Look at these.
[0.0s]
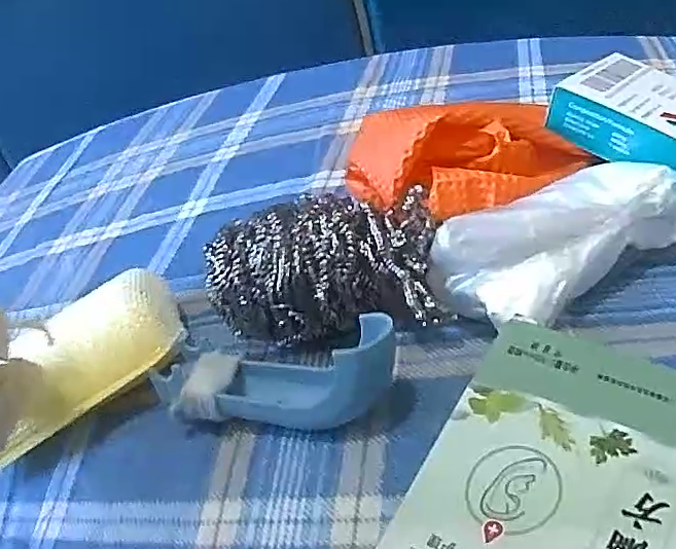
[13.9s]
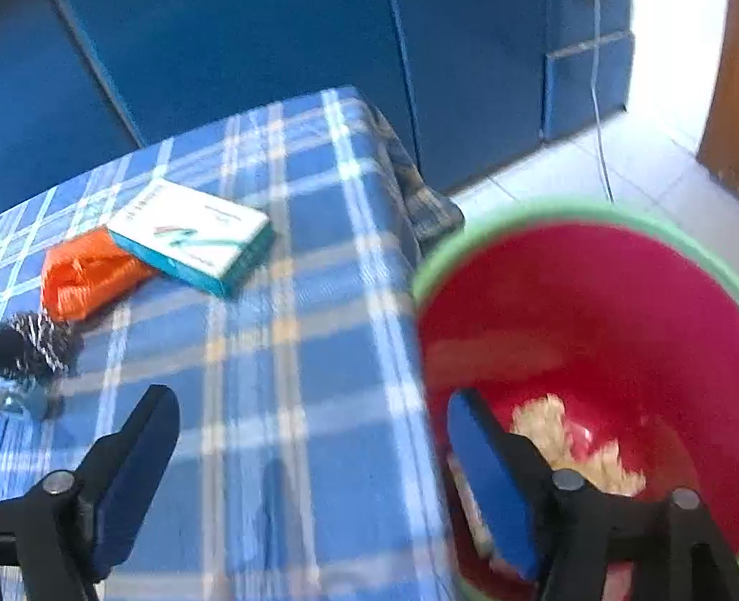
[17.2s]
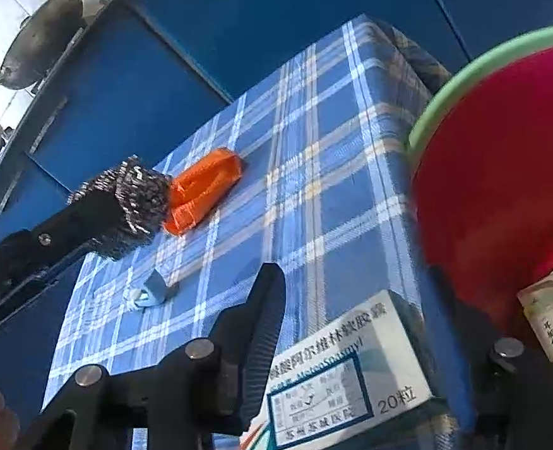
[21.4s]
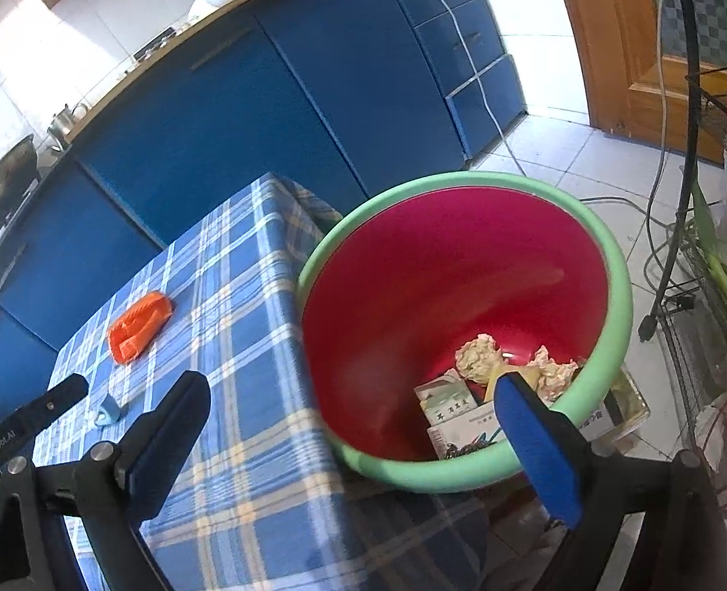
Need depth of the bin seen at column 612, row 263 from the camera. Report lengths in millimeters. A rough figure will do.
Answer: Approx. 161 mm
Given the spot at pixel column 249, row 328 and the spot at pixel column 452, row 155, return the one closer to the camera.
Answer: The spot at pixel column 249, row 328
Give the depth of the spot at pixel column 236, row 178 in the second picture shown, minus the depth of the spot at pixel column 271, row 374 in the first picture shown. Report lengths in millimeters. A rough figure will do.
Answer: 121 mm
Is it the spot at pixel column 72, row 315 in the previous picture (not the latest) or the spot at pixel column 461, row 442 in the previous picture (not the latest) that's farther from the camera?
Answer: The spot at pixel column 72, row 315 in the previous picture (not the latest)
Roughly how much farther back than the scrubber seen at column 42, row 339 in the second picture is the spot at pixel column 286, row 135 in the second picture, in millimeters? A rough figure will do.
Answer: Approx. 111 mm
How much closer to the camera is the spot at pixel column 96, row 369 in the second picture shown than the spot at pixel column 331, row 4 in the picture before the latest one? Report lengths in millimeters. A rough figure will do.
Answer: 415 mm
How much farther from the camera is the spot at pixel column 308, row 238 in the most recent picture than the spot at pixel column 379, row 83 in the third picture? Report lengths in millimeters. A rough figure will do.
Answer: 117 mm
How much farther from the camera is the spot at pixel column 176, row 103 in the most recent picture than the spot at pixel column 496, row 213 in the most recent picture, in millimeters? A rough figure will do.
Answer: Approx. 265 mm
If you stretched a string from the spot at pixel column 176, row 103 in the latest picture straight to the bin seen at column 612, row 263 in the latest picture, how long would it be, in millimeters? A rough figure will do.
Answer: Approx. 731 mm
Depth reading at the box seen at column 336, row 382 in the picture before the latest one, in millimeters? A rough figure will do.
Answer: Approx. 141 mm
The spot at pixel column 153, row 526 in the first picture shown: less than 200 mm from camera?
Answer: Yep
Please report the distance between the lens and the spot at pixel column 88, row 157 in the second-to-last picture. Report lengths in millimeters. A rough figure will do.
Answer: Approx. 723 mm
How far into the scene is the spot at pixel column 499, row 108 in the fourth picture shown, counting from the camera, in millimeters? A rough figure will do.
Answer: Approx. 1057 mm
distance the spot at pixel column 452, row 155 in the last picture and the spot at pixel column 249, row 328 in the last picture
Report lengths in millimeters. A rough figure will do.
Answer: Approx. 989 mm
